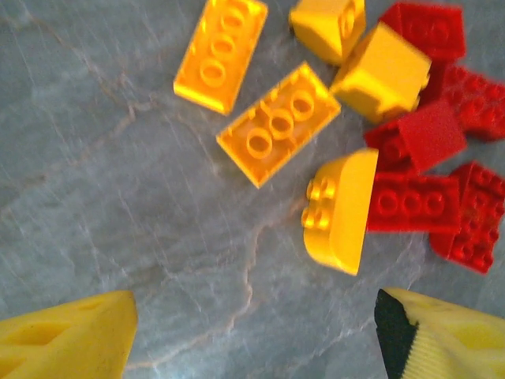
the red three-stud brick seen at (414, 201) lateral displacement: 9.4 cm to the right.
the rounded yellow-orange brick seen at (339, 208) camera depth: 15.3 cm.
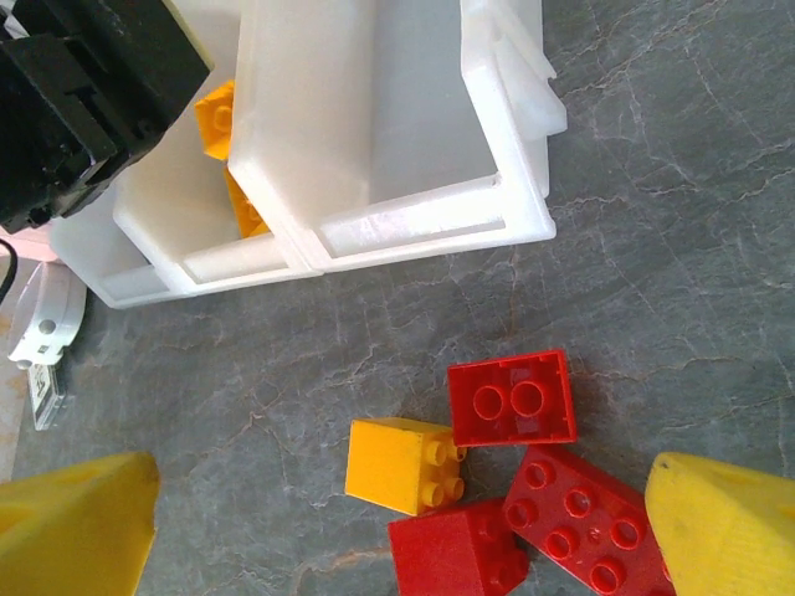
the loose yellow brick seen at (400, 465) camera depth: 19.4 cm.
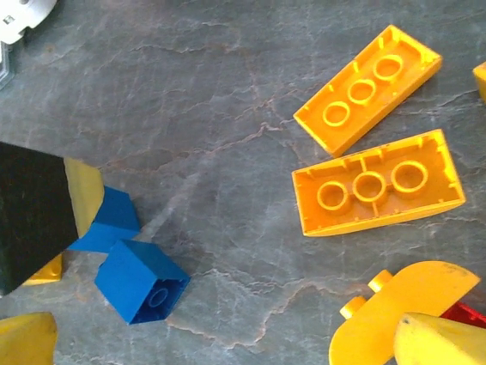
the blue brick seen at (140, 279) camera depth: 18.1 cm.
